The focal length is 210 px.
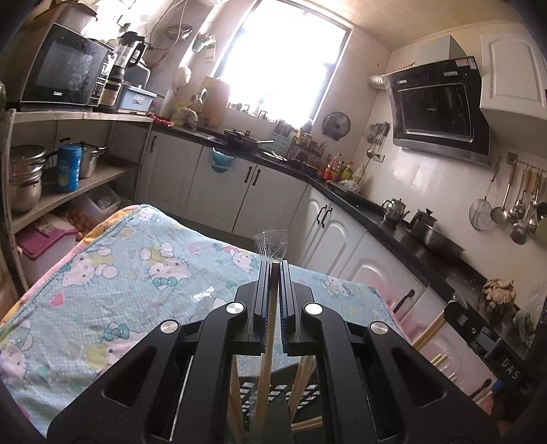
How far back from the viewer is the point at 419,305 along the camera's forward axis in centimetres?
46.8

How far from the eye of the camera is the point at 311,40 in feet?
5.60

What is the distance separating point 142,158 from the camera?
128.8 cm

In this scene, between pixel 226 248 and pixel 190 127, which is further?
pixel 190 127

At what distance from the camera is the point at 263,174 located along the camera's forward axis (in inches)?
59.67

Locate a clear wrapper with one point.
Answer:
(272, 244)

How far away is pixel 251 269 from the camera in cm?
48.7

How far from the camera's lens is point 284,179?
1.55 metres

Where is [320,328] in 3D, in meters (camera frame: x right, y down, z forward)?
(0.018, 0.041, 0.069)

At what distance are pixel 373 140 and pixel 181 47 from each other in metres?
1.97

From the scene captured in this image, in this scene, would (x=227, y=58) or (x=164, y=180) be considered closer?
(x=164, y=180)

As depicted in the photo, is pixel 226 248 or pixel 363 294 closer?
pixel 226 248

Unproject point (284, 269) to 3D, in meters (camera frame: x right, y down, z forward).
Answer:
(0.006, 0.028, 0.111)

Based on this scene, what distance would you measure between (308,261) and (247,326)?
1215 mm

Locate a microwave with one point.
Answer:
(65, 72)

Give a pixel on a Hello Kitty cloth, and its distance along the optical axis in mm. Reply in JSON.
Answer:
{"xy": [120, 266], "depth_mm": 301}

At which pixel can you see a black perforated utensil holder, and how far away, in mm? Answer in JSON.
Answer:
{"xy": [274, 393], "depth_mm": 140}

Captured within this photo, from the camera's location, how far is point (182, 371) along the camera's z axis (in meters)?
0.05

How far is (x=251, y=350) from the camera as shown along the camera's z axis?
6.6 cm

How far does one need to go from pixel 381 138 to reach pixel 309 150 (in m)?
0.72

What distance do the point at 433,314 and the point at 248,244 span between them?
1.41 metres
